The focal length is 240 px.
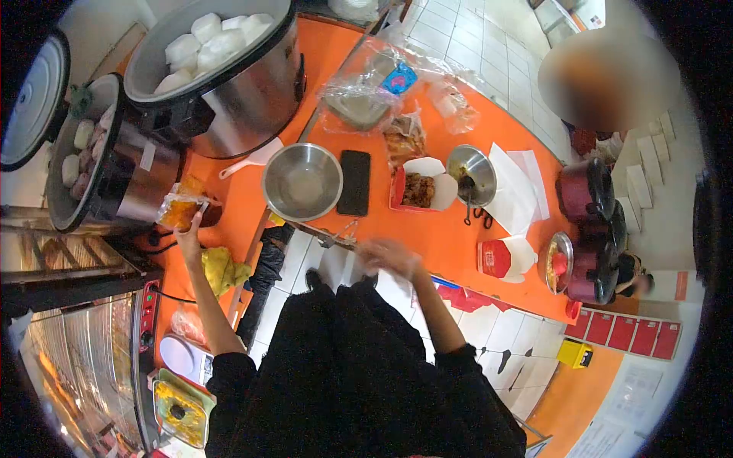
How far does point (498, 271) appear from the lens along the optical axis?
0.512 metres

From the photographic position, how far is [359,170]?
0.572 m

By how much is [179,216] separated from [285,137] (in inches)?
13.06

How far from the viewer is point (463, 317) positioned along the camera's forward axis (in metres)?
1.427

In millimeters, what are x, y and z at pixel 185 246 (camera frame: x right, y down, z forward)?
(-355, 40, 402)

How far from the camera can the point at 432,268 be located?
23.02 inches

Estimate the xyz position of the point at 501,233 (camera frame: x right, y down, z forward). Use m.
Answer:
(0.468, 0.019, 0.636)

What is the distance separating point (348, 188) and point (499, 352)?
194.3cm

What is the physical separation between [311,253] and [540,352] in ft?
8.270

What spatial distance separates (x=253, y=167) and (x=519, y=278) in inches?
28.74

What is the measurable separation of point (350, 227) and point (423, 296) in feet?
0.786

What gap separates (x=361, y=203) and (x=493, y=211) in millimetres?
421

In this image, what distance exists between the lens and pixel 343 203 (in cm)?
56.7

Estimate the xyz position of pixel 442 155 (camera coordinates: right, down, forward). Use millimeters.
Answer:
(247, -199, 595)

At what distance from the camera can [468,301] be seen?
110.3cm

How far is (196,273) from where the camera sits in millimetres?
392

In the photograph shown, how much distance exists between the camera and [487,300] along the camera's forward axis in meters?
1.090

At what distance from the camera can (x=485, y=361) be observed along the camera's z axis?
4.884 ft
